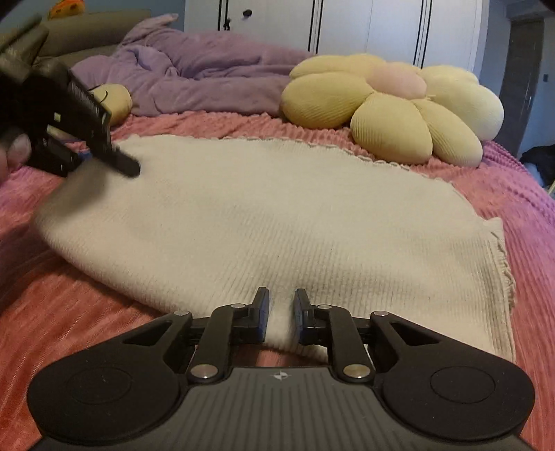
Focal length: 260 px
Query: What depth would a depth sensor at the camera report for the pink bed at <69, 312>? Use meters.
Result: 0.127 metres
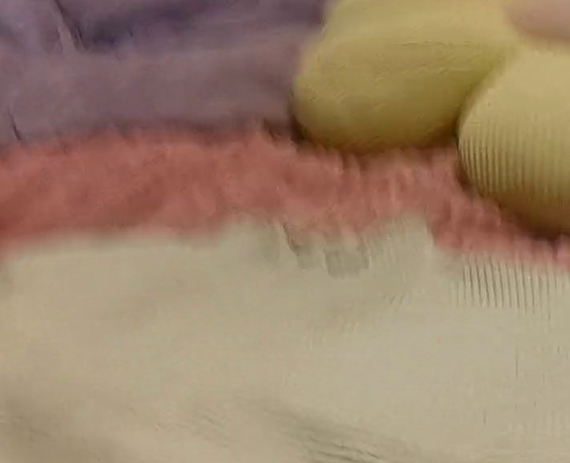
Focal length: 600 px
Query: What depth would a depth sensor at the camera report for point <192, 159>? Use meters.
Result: 0.487 metres
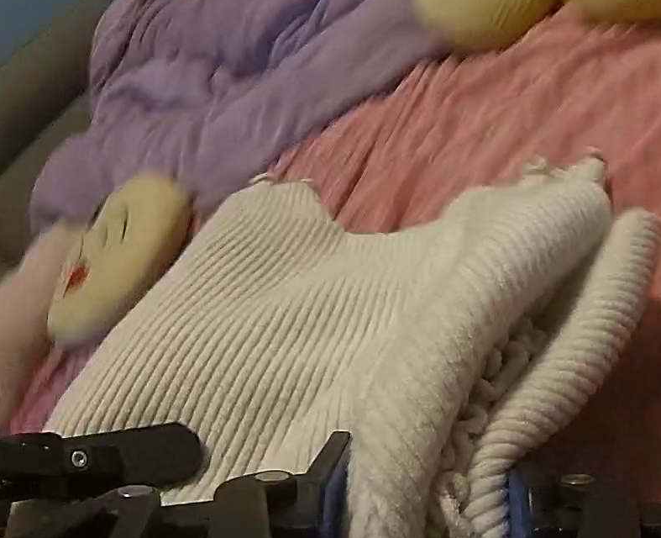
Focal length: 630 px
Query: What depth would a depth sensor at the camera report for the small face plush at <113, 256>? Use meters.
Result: 0.728 metres
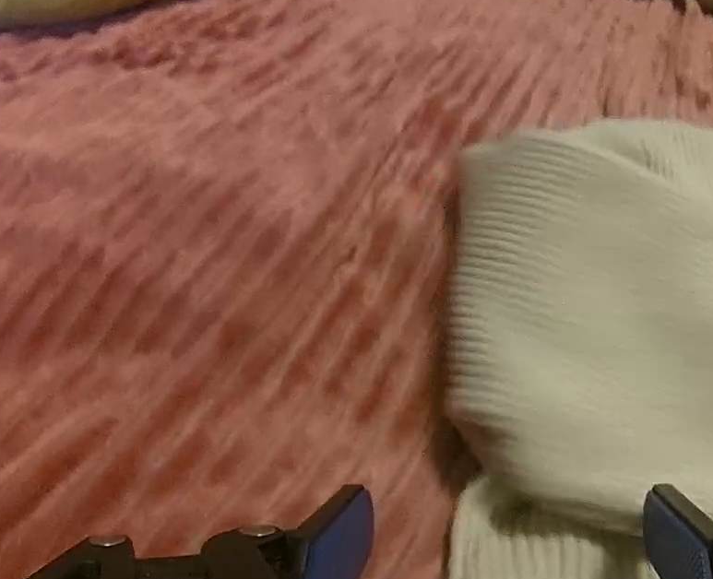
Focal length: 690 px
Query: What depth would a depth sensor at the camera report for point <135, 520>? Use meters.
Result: 0.173 metres
